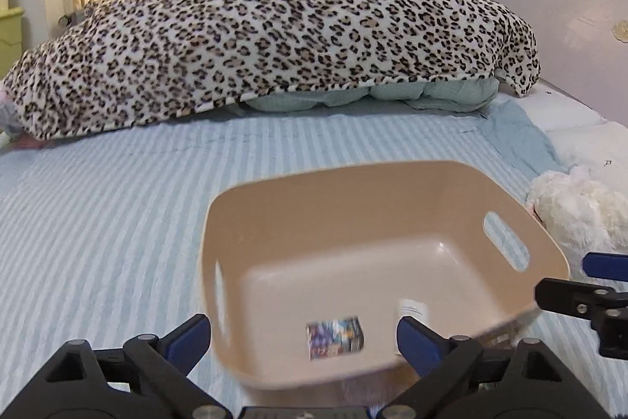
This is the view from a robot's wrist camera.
The object referred to as the small colourful cartoon box is roughly 2.2 inches long.
From the camera's viewpoint, the farther of the small colourful cartoon box and the leopard-print blanket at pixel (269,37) is the leopard-print blanket.
The tan plastic basin is at a depth of 12.7 inches.
